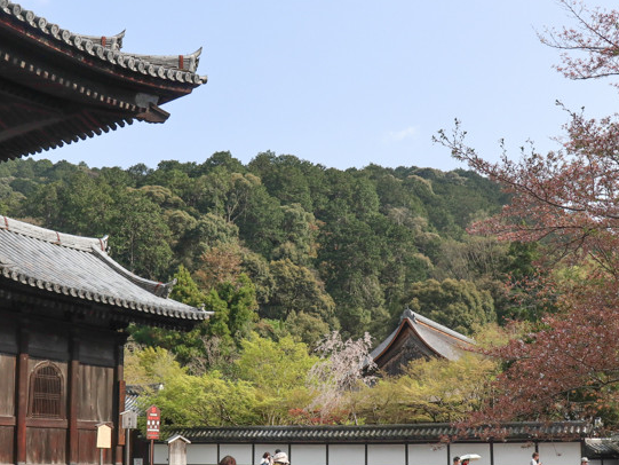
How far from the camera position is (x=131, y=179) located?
74985 mm

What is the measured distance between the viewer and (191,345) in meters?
43.5

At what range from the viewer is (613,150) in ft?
31.2

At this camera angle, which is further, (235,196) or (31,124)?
(235,196)

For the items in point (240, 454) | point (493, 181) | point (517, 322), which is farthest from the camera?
point (240, 454)

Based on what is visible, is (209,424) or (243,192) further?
(243,192)

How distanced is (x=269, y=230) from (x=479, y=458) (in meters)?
41.8

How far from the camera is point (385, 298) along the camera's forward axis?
7029cm

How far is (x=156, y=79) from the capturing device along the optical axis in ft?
37.5

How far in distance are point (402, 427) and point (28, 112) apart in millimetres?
22850

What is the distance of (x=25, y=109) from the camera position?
38.9 feet

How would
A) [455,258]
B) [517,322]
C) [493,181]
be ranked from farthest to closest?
[455,258]
[517,322]
[493,181]

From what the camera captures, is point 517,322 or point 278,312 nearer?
point 517,322

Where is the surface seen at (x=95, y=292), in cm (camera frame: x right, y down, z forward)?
(-433, 121, 1676)

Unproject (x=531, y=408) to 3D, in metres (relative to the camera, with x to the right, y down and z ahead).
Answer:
(2.69, 2.14, 10.32)

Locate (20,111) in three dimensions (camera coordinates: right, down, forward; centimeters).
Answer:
(-414, -172, 1192)

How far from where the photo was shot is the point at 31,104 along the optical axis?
1148 centimetres

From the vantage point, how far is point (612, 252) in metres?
10.4

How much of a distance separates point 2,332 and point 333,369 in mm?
25329

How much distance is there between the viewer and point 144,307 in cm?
1788

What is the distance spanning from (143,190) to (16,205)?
11.0m

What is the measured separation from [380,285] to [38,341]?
55.7m

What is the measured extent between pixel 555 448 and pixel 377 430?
645 centimetres
